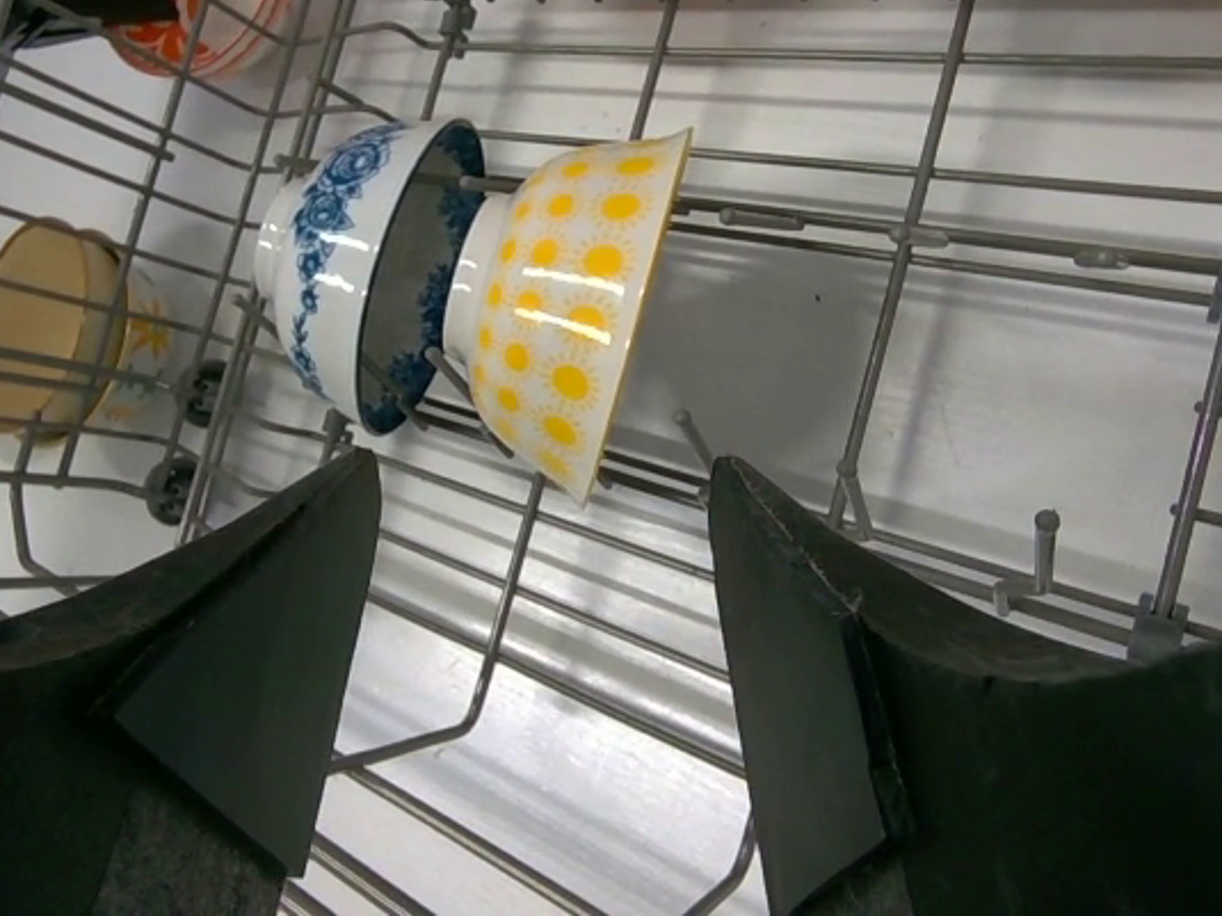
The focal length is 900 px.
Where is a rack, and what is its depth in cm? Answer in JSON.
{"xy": [967, 298], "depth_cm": 30.4}
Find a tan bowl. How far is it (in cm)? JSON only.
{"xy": [46, 254], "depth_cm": 47.0}
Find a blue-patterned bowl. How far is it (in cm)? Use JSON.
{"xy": [362, 236], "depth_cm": 27.7}
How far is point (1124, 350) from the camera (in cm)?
27.7
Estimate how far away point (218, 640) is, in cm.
8.5
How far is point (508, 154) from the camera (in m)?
0.413
